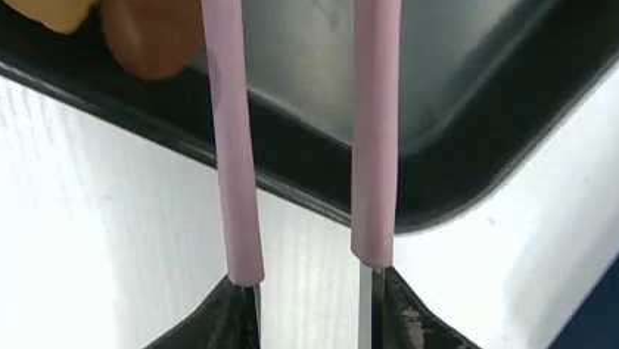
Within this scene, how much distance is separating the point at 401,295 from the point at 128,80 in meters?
0.088

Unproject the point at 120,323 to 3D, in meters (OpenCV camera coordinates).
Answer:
(-0.069, 0.054, 0.231)

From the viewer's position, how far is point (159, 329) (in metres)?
0.238

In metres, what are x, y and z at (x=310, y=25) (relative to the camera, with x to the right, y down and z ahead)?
(0.000, -0.042, 0.183)

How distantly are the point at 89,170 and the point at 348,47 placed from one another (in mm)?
85

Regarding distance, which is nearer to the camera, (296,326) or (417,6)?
(417,6)

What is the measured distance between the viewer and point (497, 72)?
0.689 feet

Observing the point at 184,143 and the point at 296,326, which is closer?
the point at 184,143

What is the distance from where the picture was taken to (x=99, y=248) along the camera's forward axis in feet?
0.683

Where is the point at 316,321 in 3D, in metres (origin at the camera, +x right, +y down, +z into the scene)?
(0.003, 0.061, 0.263)

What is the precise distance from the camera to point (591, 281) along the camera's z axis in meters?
0.307

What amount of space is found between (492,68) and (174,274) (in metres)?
0.130

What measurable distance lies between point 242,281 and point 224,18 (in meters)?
0.049

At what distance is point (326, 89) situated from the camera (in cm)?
19.7

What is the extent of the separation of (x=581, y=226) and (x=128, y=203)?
0.633 feet

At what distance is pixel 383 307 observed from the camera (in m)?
0.111

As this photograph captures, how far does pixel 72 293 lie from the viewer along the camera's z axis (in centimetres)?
21.6

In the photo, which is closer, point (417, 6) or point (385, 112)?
point (385, 112)

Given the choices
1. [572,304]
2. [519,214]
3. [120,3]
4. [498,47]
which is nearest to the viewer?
[120,3]

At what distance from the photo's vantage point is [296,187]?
185mm

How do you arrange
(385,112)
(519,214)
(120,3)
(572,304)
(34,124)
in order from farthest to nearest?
(572,304), (519,214), (34,124), (120,3), (385,112)

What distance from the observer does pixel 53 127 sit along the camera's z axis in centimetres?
17.9
